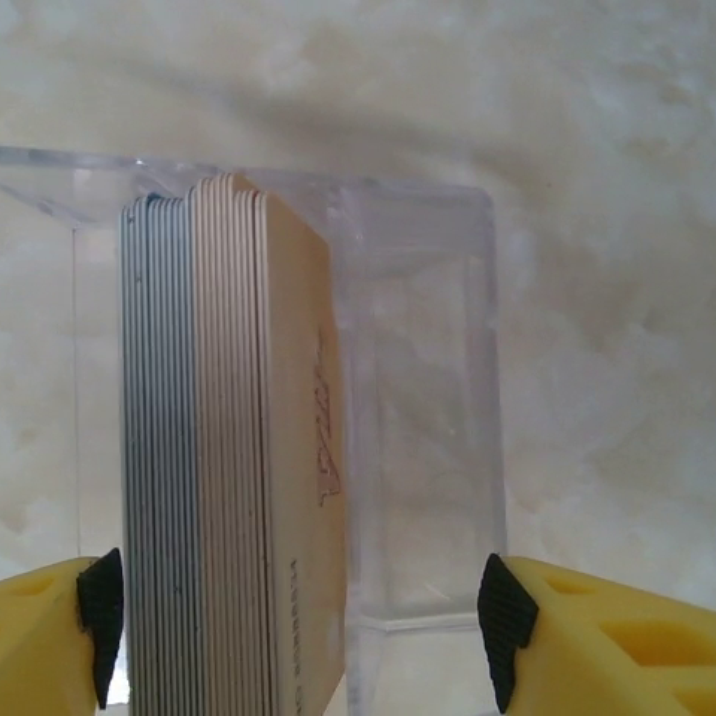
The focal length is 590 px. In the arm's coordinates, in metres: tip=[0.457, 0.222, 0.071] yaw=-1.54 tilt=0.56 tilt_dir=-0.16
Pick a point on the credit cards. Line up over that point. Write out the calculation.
Credit cards: pixel (230, 448)
Going straight down, the gripper lands at: (301, 586)
Gap right in the image ~ -0.011 m
Gap up in the image ~ 0.022 m
Image right, in the arm's axes = (cos(yaw), sin(yaw)) = (cos(-1.54), sin(-1.54)) = (0.031, -1.000)
Image up, in the arm's axes = (-sin(yaw), cos(yaw)) = (1.000, 0.031)
Move = gap right * image right + gap up * image up = -0.011 * (0.031, -1.000) + 0.022 * (1.000, 0.031) = (0.022, 0.012) m
New position = tip + move = (0.457, 0.222) + (0.022, 0.012) = (0.479, 0.234) m
Length of the move = sqrt(0.022**2 + 0.012**2) = 0.025 m
Lined up already (within 0.02 m)? 0.025 >= 0.02, so no
